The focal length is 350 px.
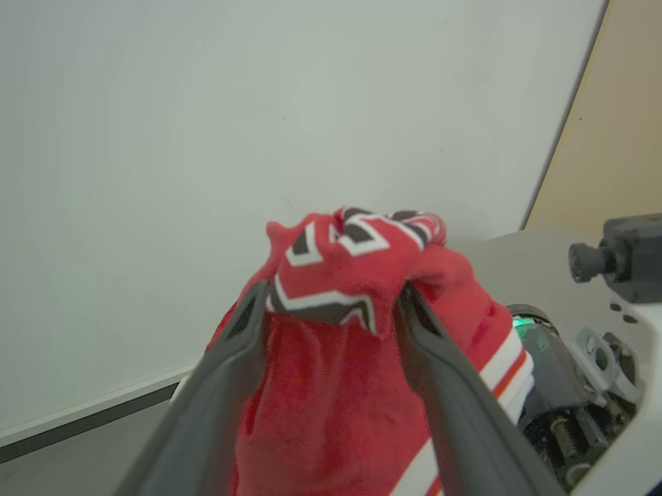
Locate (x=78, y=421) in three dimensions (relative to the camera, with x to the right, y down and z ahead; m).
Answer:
(-0.474, 0.325, 0.603)

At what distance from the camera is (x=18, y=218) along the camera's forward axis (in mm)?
455

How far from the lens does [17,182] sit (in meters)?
0.442

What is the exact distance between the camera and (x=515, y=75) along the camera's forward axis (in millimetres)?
1165

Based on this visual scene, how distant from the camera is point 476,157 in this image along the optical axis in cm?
119.5

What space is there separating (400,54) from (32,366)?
95.1 centimetres

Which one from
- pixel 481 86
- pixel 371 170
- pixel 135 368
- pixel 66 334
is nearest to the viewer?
pixel 66 334

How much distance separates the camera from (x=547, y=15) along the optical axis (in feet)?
3.823

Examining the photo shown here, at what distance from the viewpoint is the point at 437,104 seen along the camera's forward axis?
37.81 inches

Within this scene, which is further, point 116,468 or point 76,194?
point 116,468

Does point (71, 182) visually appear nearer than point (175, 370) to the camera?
Yes

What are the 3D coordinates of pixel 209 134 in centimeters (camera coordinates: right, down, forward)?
(-20.7, -19.4, 59.1)

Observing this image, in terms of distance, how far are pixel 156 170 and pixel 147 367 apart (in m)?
0.391

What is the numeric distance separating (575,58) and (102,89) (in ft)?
5.160

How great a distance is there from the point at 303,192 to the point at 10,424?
0.680 m

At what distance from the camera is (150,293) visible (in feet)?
2.022

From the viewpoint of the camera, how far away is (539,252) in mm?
842

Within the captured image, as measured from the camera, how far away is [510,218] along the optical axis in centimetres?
158.4

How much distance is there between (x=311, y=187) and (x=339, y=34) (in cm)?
30.6

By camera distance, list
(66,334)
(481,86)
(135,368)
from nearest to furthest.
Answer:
(66,334)
(135,368)
(481,86)

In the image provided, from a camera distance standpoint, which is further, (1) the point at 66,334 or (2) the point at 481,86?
(2) the point at 481,86

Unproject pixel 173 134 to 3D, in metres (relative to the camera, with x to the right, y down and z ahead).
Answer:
(-0.253, -0.184, 0.554)

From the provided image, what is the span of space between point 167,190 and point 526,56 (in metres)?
1.230
